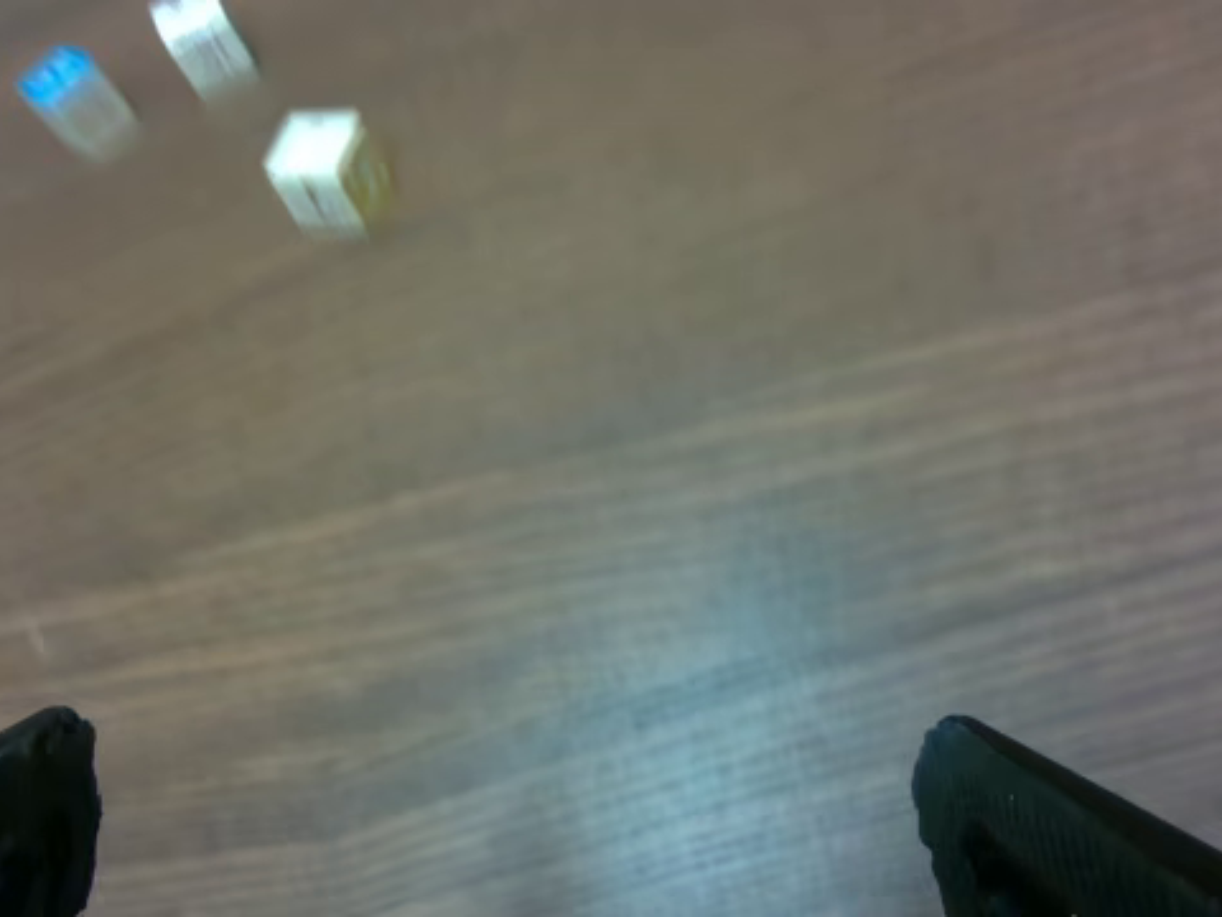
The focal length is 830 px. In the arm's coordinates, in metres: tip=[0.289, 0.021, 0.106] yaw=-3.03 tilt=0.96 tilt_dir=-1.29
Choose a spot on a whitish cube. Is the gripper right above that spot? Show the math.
Whitish cube: at (324, 164)
Going straight down, the gripper lands at: (642, 840)
Gap right in the picture ≈ -0.094 m
Gap up in the picture ≈ 0.212 m
Picture right, in the arm's axes = (cos(yaw), sin(yaw)) = (cos(-3.03), sin(-3.03)) = (-0.994, -0.111)
Picture up, in the arm's axes = (-sin(yaw), cos(yaw)) = (0.111, -0.994)
Move = gap right × picture right + gap up × picture up = -0.094 × (-0.994, -0.111) + 0.212 × (0.111, -0.994) = (0.117, -0.200) m
Target = tip + move = (0.289, 0.021) + (0.117, -0.200) = (0.406, -0.179) m
Length of the move = √(0.117² + (-0.200)²) = 0.232 m
Lined up (within 0.02 m)? 0.232 ≥ 0.02, so no
